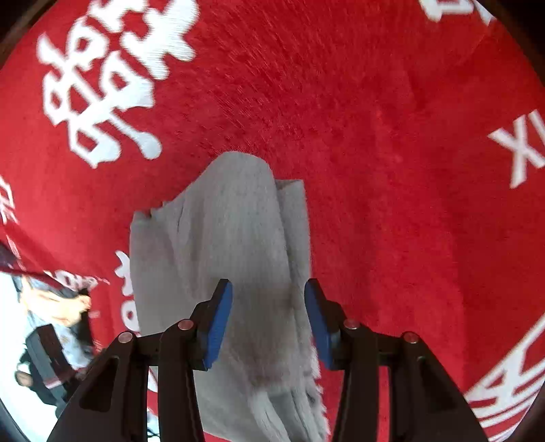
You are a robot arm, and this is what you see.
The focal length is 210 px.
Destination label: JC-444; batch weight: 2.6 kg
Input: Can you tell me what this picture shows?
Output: A gripper with blue-tipped fingers is positioned over a crumpled grey cloth lying on a red surface with white patterns.
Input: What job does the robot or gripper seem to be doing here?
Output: Picking up or folding cloth
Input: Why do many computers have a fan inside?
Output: The fan moves air through the computer to keep its parts from overheating.
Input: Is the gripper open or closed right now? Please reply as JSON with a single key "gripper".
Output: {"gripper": "open"}
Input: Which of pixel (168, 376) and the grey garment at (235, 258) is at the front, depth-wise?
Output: pixel (168, 376)
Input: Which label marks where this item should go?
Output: The item should go to the place labelled JC-444.
